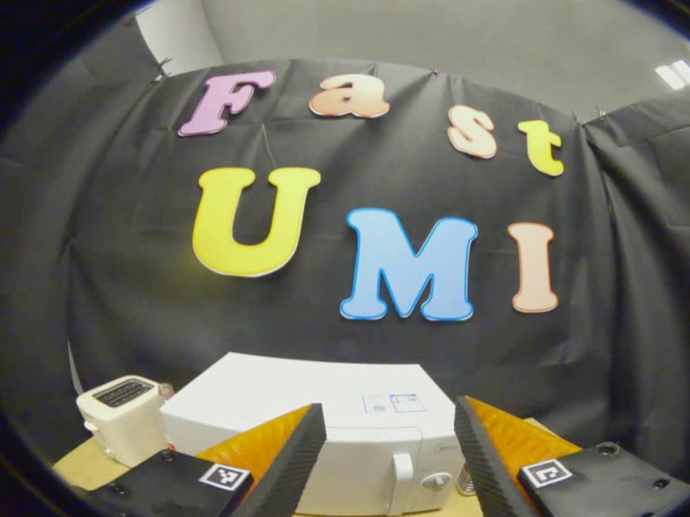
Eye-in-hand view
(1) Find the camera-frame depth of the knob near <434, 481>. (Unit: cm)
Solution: 25.8
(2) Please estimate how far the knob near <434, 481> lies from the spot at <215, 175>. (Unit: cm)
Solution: 91.8
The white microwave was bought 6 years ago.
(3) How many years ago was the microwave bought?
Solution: 6 years ago
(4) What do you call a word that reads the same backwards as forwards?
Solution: A palindrome
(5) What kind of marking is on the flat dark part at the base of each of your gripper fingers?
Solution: A black-and-white square tag
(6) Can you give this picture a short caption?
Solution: Colourful letters above a white microwave
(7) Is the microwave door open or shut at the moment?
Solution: Shut
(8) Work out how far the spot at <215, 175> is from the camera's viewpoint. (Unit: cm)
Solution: 72.2
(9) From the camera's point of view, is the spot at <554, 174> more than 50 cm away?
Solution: yes
